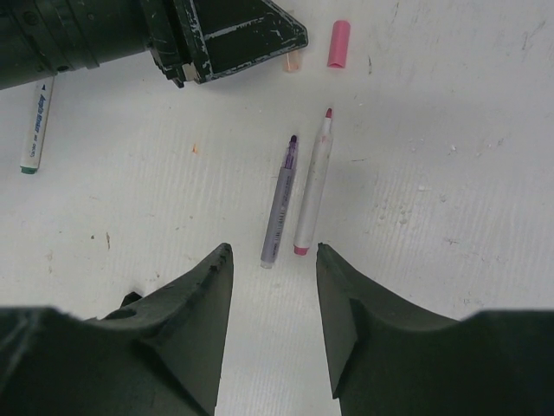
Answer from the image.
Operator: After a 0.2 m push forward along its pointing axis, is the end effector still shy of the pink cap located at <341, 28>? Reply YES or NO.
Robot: NO
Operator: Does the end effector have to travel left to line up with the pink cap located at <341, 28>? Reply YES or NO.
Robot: NO
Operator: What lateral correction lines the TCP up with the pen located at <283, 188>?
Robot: Should be 0.005 m to the right.
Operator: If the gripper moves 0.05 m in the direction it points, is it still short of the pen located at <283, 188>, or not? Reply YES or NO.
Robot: YES
